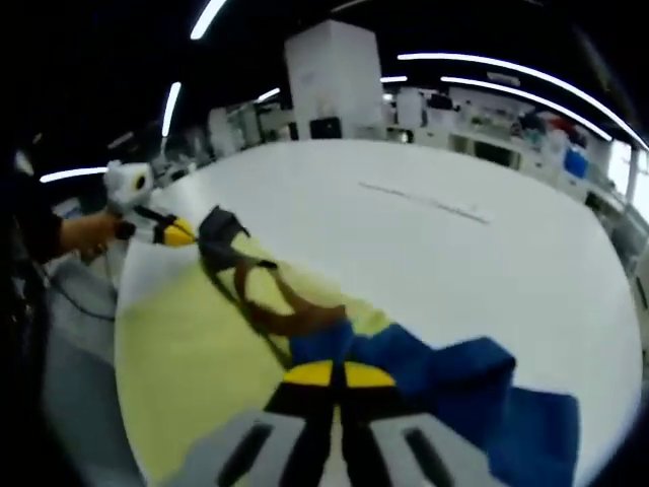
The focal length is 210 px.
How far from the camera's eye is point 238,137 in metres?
4.537

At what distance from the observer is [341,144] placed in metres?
0.949

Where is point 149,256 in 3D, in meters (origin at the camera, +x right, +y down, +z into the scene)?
(-0.429, -0.013, 0.363)

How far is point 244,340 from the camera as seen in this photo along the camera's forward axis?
178 mm

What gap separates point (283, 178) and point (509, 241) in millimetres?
579

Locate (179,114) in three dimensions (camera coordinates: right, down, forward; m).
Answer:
(-3.818, -3.686, 3.306)

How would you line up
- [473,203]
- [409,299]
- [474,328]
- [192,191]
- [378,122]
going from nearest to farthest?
[474,328], [409,299], [473,203], [192,191], [378,122]

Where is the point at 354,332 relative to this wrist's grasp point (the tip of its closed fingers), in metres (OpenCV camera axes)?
(0.004, -0.006, 0.017)

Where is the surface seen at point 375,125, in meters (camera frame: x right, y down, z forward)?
(0.535, -1.713, 2.249)

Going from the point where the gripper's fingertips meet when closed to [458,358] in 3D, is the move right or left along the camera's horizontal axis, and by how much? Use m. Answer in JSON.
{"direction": "right", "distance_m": 0.069}

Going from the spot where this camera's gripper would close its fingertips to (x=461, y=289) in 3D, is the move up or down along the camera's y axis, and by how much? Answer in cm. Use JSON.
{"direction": "up", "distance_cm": 2.7}

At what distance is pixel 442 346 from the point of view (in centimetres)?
14.9

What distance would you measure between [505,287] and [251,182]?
27.38 inches

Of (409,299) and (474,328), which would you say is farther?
(409,299)

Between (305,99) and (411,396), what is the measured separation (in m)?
3.554

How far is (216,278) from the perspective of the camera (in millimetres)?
255

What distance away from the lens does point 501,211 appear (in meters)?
0.296

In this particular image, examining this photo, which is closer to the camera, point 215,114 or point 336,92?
point 336,92

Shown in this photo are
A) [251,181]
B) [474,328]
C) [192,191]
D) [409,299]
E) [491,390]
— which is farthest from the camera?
[192,191]

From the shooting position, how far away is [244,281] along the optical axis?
20.7cm

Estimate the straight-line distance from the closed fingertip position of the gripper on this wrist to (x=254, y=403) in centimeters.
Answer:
9.0

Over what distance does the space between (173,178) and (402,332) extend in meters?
5.934

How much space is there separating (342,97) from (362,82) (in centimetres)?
56.3

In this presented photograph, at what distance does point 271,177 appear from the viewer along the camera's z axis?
0.621 metres

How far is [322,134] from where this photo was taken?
2.430 metres

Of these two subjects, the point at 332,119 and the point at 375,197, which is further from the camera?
the point at 332,119

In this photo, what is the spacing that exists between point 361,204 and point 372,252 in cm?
14.0
